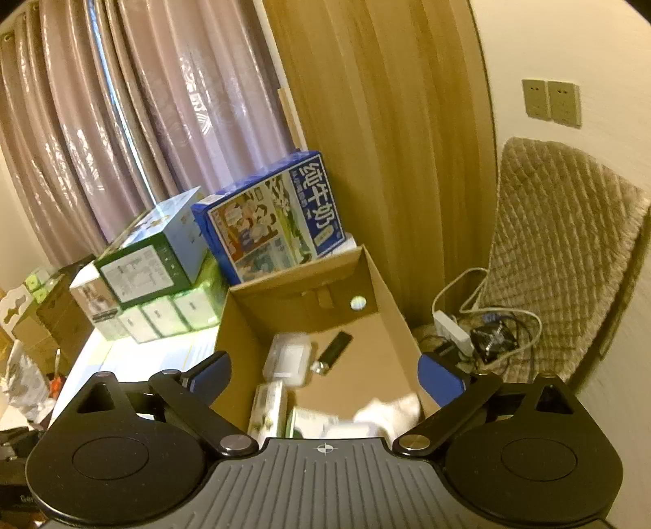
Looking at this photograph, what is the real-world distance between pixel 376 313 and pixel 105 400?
1.503 ft

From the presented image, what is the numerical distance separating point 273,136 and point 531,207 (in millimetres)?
1188

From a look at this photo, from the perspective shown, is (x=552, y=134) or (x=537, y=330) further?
(x=537, y=330)

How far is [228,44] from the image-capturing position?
106.0 cm

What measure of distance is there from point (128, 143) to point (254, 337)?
4.565 ft

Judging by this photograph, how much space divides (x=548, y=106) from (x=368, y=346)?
0.612 meters

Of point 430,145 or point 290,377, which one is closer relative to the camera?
point 290,377

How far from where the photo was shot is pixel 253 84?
118.7 centimetres

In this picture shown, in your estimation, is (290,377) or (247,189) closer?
(290,377)

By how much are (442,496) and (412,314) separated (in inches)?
37.37

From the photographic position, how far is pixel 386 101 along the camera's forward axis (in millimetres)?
603

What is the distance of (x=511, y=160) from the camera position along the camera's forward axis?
0.564 meters

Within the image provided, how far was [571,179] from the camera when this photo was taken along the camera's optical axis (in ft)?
1.335

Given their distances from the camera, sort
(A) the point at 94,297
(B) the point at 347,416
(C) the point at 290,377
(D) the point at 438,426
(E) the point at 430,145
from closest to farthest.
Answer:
(D) the point at 438,426 → (B) the point at 347,416 → (C) the point at 290,377 → (A) the point at 94,297 → (E) the point at 430,145

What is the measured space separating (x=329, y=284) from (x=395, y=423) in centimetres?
23.1

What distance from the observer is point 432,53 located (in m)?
0.539

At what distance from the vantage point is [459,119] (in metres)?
0.639

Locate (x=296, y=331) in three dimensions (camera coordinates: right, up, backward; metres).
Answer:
(-0.047, -0.081, -0.495)

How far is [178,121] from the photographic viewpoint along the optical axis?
122.8cm

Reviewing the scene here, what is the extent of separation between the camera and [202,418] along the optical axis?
65 millimetres

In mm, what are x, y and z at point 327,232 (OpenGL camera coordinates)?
(6, 111, -680)

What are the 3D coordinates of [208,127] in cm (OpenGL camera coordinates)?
(-55.3, 73.4, -124.5)

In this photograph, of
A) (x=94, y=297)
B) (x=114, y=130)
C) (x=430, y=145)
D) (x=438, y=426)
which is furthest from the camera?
(x=114, y=130)
